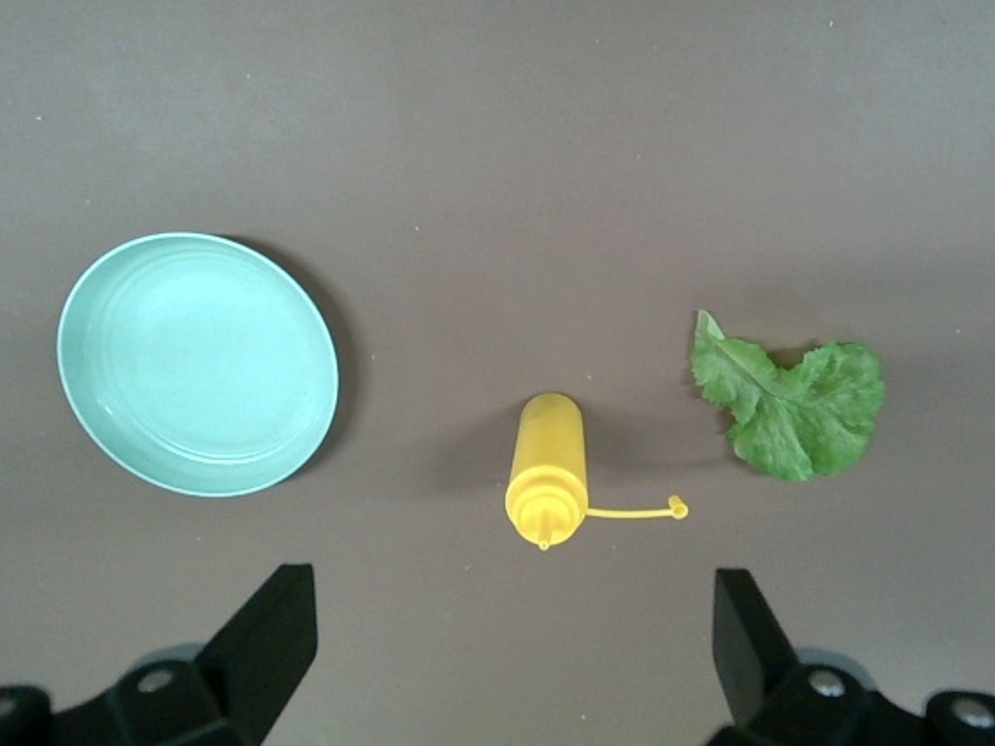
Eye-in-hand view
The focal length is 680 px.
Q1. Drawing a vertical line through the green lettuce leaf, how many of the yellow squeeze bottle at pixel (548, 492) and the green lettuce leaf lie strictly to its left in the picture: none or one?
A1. One

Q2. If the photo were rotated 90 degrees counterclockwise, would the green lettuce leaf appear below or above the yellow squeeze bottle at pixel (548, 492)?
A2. Above

